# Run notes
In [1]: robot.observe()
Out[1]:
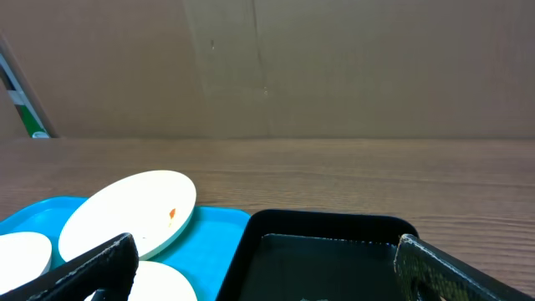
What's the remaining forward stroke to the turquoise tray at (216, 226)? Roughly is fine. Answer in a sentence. The turquoise tray at (216, 226) lies ahead of the gripper tips, along the gripper axis, by 0.23 m.
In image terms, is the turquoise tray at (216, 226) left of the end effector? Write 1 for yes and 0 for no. 1
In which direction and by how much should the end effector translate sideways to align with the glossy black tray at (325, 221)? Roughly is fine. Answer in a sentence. To line the gripper up with the glossy black tray at (325, 221), it needs to move 0.07 m right.
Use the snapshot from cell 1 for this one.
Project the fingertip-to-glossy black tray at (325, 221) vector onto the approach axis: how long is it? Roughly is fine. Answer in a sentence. The approach-axis offset between the TCP and the glossy black tray at (325, 221) is 0.19 m.
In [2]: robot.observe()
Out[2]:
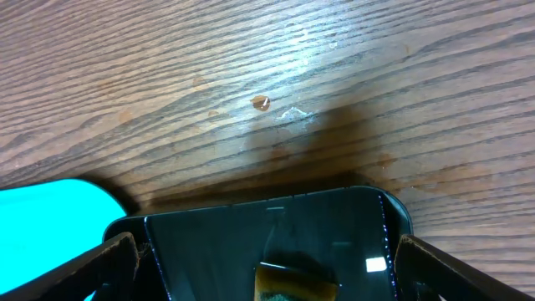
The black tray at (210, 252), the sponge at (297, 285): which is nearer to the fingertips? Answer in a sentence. Of the black tray at (210, 252) and the sponge at (297, 285), the fingers are closer to the sponge.
